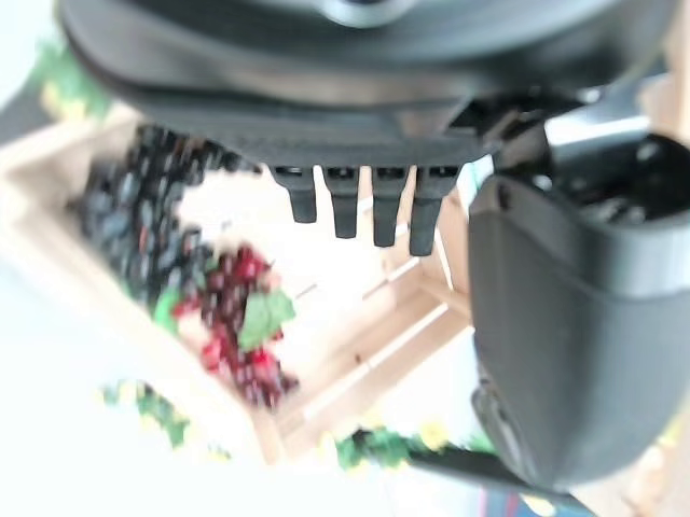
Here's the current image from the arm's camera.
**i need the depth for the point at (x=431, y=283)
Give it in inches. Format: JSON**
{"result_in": 21.4}

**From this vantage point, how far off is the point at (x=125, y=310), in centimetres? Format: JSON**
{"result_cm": 29.5}

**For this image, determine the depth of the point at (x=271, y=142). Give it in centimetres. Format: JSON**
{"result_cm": 7.1}

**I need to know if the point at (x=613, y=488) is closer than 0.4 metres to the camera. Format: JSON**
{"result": true}

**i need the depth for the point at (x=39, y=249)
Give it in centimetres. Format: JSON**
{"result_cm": 22.9}

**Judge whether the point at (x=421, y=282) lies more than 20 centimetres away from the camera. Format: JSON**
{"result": true}

